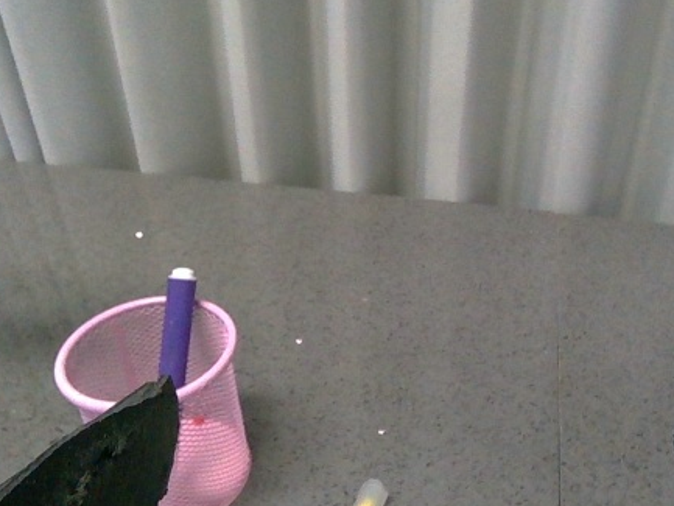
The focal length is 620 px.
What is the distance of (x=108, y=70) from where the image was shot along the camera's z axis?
743mm

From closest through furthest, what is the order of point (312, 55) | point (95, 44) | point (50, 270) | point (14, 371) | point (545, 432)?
point (545, 432), point (14, 371), point (50, 270), point (312, 55), point (95, 44)

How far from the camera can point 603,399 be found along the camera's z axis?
0.403 meters

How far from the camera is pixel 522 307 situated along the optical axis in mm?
499

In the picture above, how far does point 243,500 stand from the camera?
34.8 cm

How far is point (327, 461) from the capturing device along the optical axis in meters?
0.370

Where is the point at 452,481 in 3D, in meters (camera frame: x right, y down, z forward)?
(0.067, 0.133, 0.352)

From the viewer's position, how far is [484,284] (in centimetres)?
53.1

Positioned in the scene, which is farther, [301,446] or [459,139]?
[459,139]

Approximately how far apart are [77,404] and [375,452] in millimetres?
174

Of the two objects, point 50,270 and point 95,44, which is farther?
point 95,44

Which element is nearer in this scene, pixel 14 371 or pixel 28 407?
pixel 28 407

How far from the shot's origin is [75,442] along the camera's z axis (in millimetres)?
81

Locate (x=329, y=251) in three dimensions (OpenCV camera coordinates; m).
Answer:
(-0.007, -0.001, 0.588)

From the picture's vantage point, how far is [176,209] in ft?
2.209

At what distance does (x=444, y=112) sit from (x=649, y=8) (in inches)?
8.34

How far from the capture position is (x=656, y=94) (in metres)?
0.593

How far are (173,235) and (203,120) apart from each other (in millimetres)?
184

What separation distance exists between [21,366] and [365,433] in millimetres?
259

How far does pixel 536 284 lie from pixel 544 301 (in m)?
0.027

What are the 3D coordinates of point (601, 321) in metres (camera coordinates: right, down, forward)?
(0.211, 0.055, 0.478)

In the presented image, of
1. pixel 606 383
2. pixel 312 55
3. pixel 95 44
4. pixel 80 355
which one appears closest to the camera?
pixel 80 355

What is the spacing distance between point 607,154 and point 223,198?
16.17 inches
